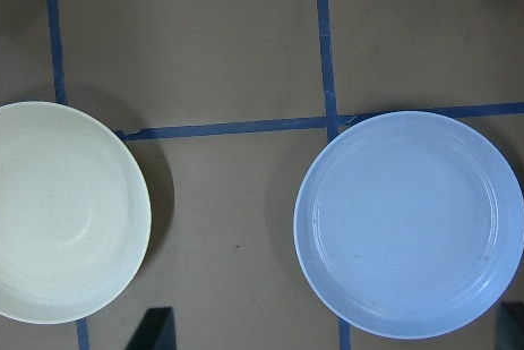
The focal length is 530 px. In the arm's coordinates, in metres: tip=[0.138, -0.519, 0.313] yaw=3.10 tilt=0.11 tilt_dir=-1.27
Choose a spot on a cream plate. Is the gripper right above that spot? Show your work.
Cream plate: at (39, 212)
Where the gripper would land: (322, 190)
Gap right in the image ≈ -0.261 m
Gap up in the image ≈ -0.016 m
Image right, in the arm's axes = (cos(yaw), sin(yaw)) = (cos(3.10), sin(3.10)) = (-0.999, 0.042)
Image up, in the arm's axes = (-sin(yaw), cos(yaw)) = (-0.042, -0.999)
Move = gap right × image right + gap up × image up = -0.261 × (-0.999, 0.042) + (-0.016) × (-0.042, -0.999) = (0.261, 0.005) m
Target = tip + move = (0.138, -0.519) + (0.261, 0.005) = (0.399, -0.514) m
Length of the move = √(0.261² + 0.005²) = 0.261 m
Lined up (within 0.02 m)? 0.261 ≥ 0.02, so no
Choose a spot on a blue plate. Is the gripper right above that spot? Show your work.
Blue plate: at (409, 223)
Where the gripper would land: (322, 190)
Gap right in the image ≈ 0.077 m
Gap up in the image ≈ -0.033 m
Image right, in the arm's axes = (cos(yaw), sin(yaw)) = (cos(3.10), sin(3.10)) = (-0.999, 0.042)
Image up, in the arm's axes = (-sin(yaw), cos(yaw)) = (-0.042, -0.999)
Move = gap right × image right + gap up × image up = 0.077 × (-0.999, 0.042) + (-0.033) × (-0.042, -0.999) = (-0.076, 0.036) m
Target = tip + move = (0.138, -0.519) + (-0.076, 0.036) = (0.062, -0.483) m
Length of the move = √((-0.076)² + 0.036²) = 0.084 m
Lined up (within 0.02 m)? 0.084 ≥ 0.02, so no
